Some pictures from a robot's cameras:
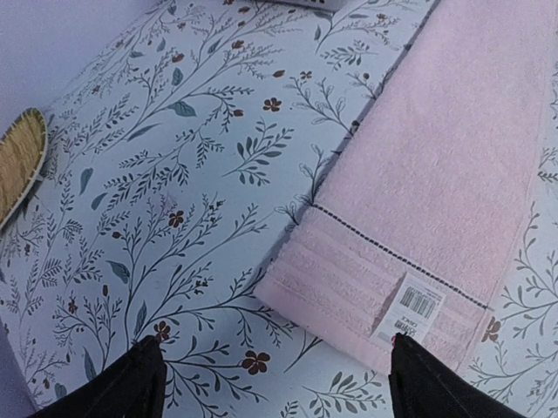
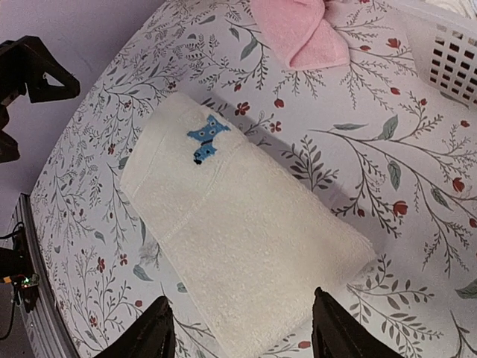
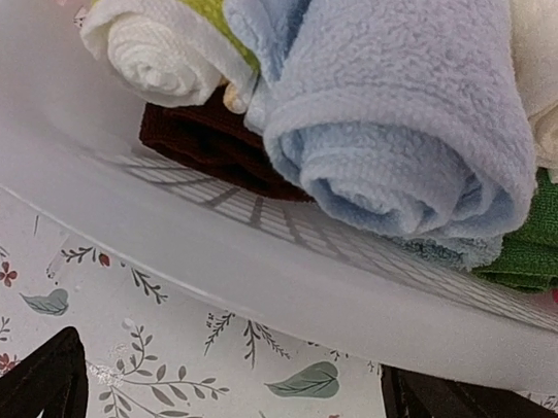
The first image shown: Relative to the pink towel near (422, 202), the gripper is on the left.
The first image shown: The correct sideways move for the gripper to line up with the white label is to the right.
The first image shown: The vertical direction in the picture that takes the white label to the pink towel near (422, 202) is up.
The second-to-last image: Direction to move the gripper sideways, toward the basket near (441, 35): right.
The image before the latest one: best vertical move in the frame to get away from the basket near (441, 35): down
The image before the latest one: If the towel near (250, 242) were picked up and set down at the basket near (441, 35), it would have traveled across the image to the right.
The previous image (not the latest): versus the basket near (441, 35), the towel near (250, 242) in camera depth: farther
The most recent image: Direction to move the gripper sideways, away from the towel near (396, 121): left.
